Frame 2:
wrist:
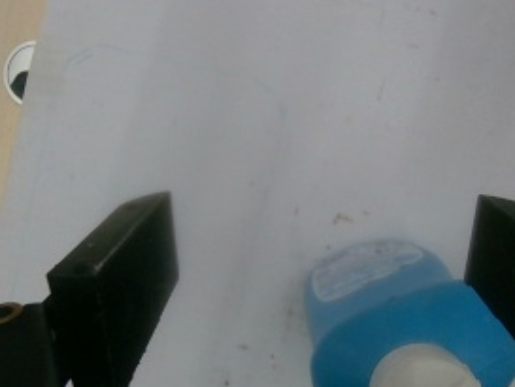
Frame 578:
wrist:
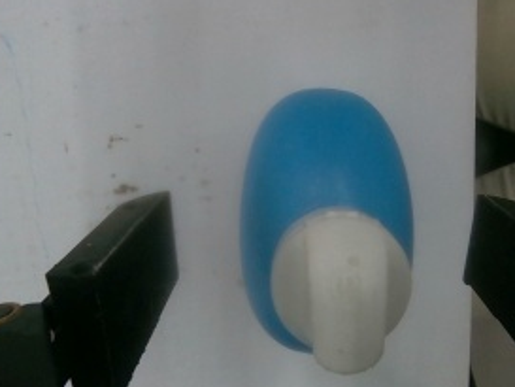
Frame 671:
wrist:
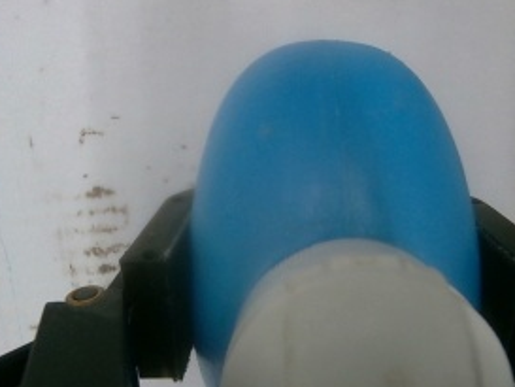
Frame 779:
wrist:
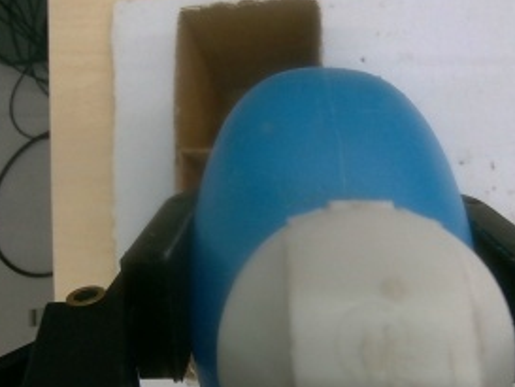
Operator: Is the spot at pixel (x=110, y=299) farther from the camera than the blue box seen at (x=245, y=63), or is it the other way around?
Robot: blue box seen at (x=245, y=63)
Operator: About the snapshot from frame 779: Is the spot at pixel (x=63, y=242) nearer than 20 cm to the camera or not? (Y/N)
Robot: N
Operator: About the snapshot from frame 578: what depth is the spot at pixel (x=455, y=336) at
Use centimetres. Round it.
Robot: 29
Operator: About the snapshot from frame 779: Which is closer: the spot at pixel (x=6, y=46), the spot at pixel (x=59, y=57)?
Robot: spot at pixel (x=59, y=57)
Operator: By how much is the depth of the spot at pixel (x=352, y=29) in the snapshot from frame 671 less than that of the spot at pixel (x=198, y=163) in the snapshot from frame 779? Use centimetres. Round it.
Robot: 8
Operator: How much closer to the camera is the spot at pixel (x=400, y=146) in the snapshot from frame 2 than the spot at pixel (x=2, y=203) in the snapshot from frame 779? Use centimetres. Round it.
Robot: 92
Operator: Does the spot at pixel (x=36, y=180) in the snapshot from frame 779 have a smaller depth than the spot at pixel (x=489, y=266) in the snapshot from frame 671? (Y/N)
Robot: N
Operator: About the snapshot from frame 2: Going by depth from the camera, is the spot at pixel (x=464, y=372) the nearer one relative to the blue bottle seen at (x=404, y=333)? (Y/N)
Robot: Y
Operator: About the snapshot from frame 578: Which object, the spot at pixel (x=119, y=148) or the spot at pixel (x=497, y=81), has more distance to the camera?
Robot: spot at pixel (x=497, y=81)
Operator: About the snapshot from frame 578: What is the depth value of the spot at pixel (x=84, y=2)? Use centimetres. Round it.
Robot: 27
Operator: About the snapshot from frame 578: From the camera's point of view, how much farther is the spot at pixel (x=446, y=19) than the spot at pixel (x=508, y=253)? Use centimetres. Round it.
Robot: 17
